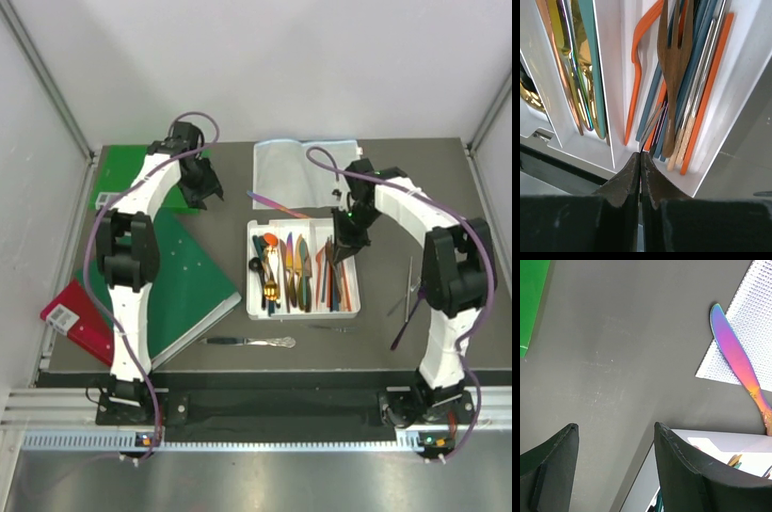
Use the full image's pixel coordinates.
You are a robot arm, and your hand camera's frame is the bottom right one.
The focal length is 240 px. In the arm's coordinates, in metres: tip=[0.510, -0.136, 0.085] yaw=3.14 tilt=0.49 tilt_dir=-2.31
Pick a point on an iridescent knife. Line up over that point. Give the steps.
Iridescent knife: pixel (739, 362)
Where the gripper would land: (590, 386)
Gap right in the picture ≈ 0.146 m
Gap up in the picture ≈ 0.003 m
Picture right, in the arm's axes = (cos(yaw), sin(yaw)) = (cos(3.14), sin(3.14)) = (-1.000, 0.002)
Picture up, in the arm's axes = (-sin(yaw), cos(yaw)) = (-0.002, -1.000)
Move = gap right * picture right + gap up * picture up = 0.146 * (-1.000, 0.002) + 0.003 * (-0.002, -1.000) = (-0.146, -0.003) m
Target = tip + move = (0.510, -0.136) + (-0.146, -0.003) = (0.364, -0.139) m
Distance to move = sqrt((-0.146)^2 + (-0.003)^2) = 0.146 m
Lined up already (within 0.02 m)? 0.146 >= 0.02, so no
